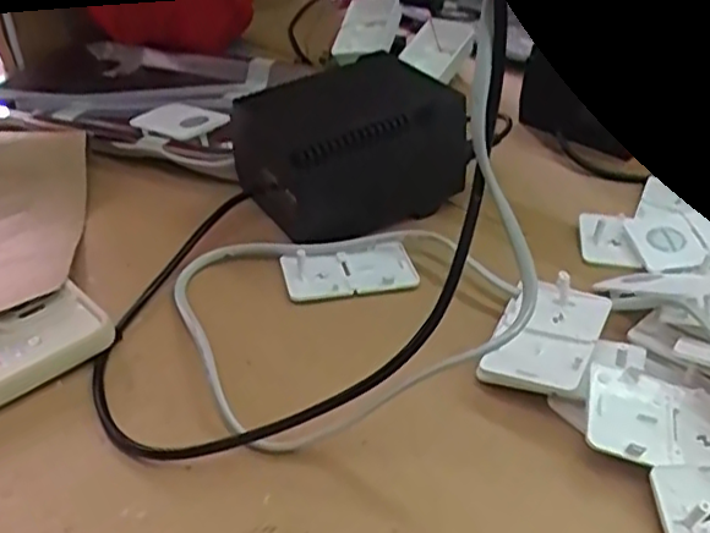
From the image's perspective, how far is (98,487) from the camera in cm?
35.4

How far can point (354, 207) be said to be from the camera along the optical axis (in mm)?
538

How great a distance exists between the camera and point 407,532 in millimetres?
347

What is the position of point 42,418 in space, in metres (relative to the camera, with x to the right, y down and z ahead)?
(-0.166, 0.081, 0.398)

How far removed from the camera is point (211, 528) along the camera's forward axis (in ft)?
1.121

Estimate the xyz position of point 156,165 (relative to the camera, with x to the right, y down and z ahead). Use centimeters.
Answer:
(-17.1, -8.7, 64.4)

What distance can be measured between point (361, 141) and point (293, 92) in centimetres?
6.9

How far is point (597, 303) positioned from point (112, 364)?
28.6cm

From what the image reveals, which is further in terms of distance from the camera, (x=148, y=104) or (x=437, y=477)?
(x=148, y=104)

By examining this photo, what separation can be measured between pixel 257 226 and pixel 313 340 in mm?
129

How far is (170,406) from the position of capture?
16.34 inches

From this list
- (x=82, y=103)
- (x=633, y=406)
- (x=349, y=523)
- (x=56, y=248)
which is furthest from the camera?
(x=82, y=103)

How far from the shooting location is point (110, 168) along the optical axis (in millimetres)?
627

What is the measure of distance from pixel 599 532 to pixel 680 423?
0.075 m

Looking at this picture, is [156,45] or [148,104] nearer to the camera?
[148,104]

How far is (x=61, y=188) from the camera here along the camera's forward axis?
0.587m

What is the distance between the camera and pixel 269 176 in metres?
0.547

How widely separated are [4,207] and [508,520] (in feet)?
1.391

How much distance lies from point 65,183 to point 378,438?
0.350 meters

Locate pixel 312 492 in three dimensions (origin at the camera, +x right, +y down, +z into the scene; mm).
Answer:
(-20, 108, 359)

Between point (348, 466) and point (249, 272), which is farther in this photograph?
point (249, 272)

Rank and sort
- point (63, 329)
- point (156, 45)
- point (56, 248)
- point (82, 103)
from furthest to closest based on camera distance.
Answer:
point (156, 45)
point (82, 103)
point (56, 248)
point (63, 329)

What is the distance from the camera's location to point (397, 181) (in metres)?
0.541
